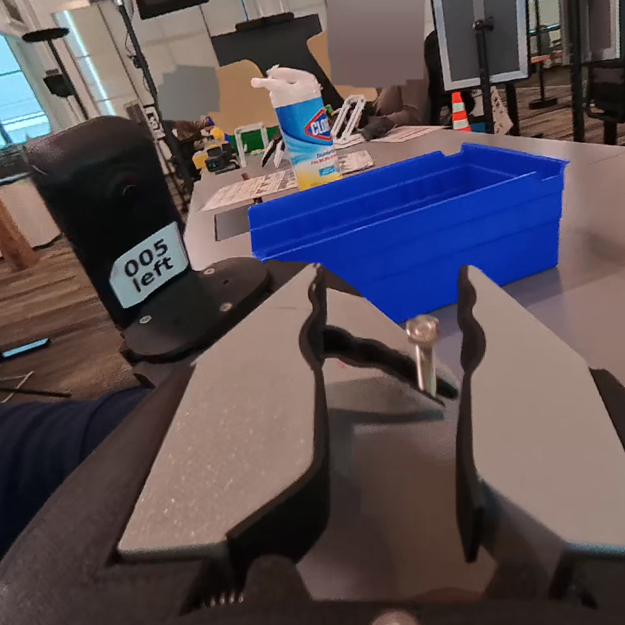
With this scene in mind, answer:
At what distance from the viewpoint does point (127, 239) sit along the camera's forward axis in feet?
0.745

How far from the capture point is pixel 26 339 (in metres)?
3.264

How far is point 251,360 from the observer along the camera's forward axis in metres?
0.098

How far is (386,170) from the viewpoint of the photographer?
571 millimetres

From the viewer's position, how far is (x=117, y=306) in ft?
0.799

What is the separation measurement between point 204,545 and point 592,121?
5109mm

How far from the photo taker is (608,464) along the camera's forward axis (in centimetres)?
6.7

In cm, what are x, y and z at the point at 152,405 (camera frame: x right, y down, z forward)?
(-2.7, 1.6, 9.1)

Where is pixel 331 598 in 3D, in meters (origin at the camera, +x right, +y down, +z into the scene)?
(0.012, 0.135, 0.226)

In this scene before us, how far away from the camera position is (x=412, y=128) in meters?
1.555

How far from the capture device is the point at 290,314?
0.111 metres

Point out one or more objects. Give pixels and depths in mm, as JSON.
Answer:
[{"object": "blue bin", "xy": [411, 232], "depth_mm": 385}, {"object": "upright bolt", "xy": [423, 350], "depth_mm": 150}]
